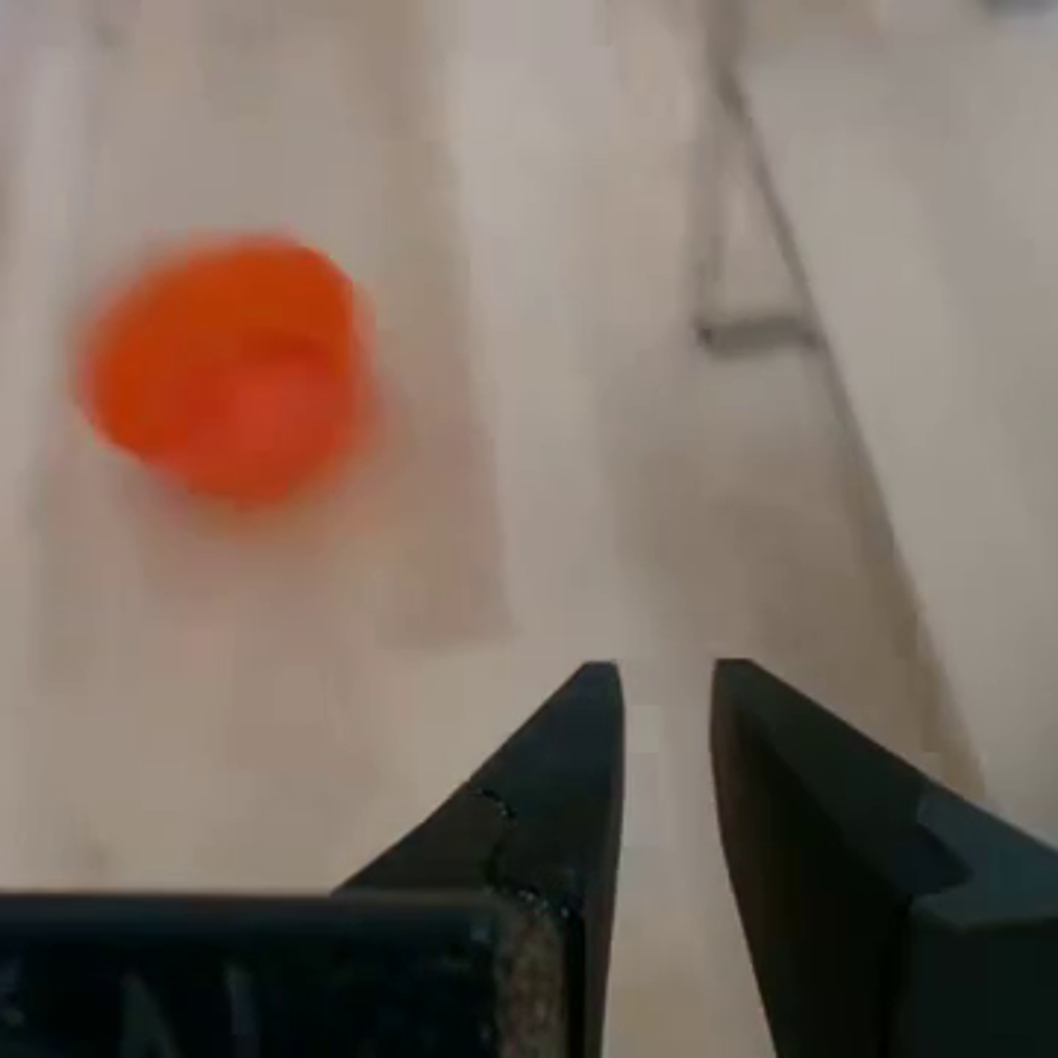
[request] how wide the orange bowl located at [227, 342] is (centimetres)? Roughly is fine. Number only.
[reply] 12
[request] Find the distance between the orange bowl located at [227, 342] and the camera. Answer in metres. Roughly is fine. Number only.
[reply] 0.44
